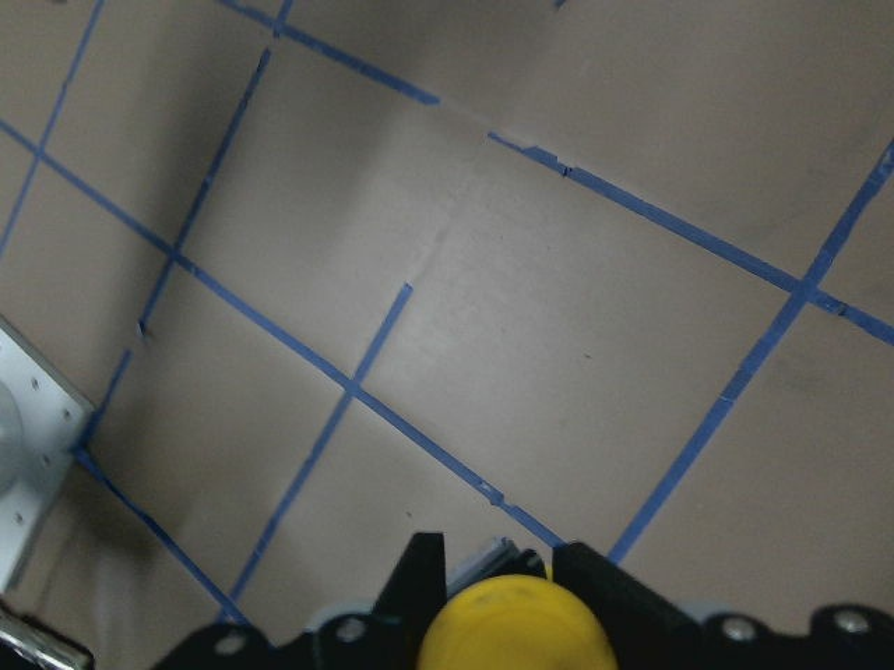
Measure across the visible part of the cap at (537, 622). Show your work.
Actual size: about 3.4 cm
Edges: (432, 622), (599, 622)
Apparent size = 599 - 432 = 167 px
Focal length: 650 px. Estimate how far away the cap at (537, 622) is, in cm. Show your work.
Depth = focal length * actual size / apparent size = 650 * 3.4 / 167 = 13.2 cm
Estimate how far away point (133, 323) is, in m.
0.66
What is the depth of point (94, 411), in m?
0.68
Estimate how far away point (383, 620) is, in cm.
11.8
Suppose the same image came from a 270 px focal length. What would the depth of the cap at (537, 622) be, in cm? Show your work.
Depth = focal length * actual size / apparent size = 270 * 3.4 / 167 = 5.5 cm
